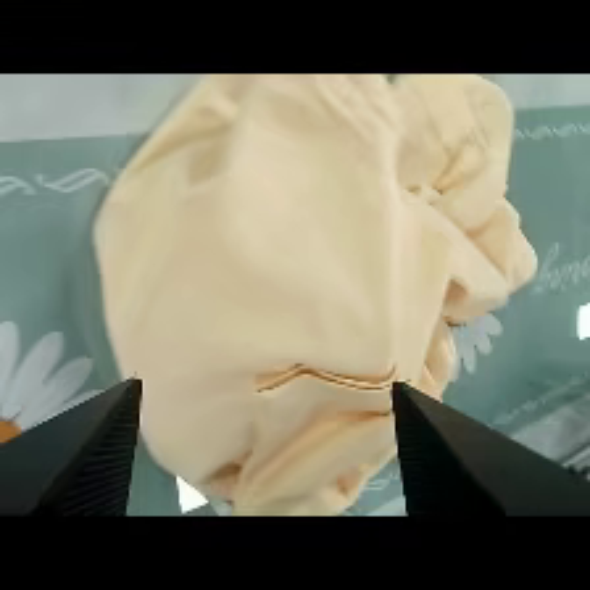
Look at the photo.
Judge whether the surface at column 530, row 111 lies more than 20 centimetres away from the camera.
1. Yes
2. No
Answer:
1
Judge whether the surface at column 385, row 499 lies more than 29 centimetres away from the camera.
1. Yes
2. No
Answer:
1
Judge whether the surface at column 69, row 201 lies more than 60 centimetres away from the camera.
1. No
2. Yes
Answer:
1
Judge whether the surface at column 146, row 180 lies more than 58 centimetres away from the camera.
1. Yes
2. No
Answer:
2
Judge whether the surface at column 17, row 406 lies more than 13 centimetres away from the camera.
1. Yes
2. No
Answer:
1
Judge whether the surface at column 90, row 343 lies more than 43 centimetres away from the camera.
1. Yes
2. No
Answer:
2
